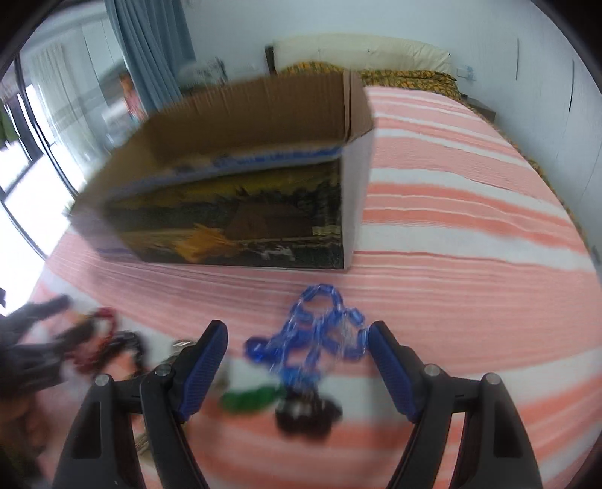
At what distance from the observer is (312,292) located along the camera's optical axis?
141 mm

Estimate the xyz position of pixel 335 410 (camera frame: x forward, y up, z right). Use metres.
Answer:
(0.099, -0.077, 0.020)

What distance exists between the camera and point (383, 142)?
0.246m

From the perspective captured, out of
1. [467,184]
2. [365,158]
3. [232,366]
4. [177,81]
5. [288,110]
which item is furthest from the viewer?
[177,81]

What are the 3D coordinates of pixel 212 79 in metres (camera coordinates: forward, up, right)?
(1.615, 1.742, -0.817)

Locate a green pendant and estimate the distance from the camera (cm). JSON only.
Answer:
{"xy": [248, 399], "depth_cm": 10.7}

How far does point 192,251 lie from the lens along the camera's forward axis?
14.9cm

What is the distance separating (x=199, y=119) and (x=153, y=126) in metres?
0.079

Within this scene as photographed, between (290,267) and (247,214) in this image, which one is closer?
(247,214)

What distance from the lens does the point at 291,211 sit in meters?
0.109

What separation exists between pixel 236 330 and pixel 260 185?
88mm

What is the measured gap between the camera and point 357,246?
0.158 meters

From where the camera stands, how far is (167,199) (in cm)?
10.8

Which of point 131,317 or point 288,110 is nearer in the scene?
point 131,317

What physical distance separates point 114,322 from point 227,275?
11.4cm

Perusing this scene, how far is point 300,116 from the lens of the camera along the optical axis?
23.5cm

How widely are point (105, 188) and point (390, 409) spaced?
34.6 cm

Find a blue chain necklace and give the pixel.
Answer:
(316,335)

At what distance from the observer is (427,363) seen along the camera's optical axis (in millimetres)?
104
